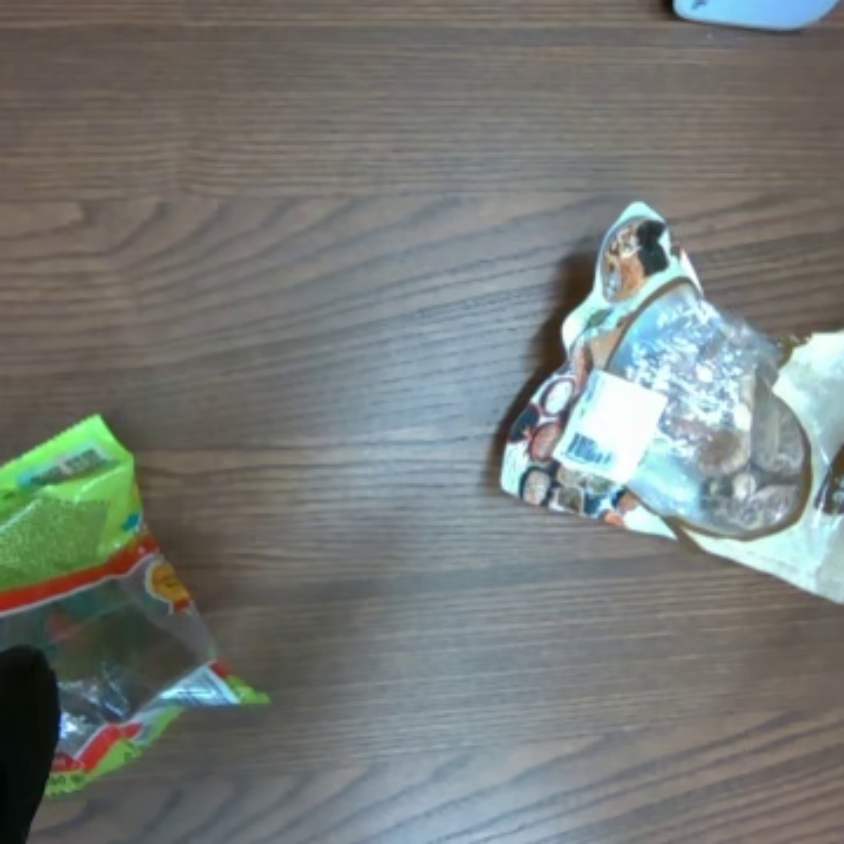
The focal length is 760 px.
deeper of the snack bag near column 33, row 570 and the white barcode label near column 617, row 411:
the white barcode label
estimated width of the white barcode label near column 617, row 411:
3.9 cm
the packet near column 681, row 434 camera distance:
36.6 cm
